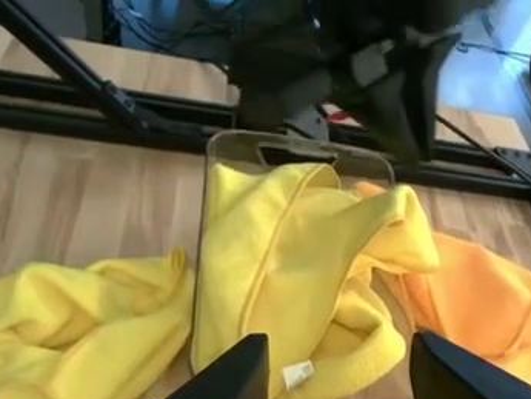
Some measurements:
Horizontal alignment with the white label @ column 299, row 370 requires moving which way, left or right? Easy: left.
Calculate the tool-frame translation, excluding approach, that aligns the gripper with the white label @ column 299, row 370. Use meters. The in-plane displacement from the gripper axis to the white label @ column 299, row 370 amounts to 0.014 meters left and 0.126 meters down.
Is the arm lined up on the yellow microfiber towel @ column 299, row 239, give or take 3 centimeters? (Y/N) N
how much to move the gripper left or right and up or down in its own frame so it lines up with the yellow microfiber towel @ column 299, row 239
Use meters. Move the gripper 0.015 meters left and 0.051 meters down.
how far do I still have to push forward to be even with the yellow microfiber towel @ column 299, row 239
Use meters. That'd be 0.256 meters.
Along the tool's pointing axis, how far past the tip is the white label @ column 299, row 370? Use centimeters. Around 20.1 centimeters forward.
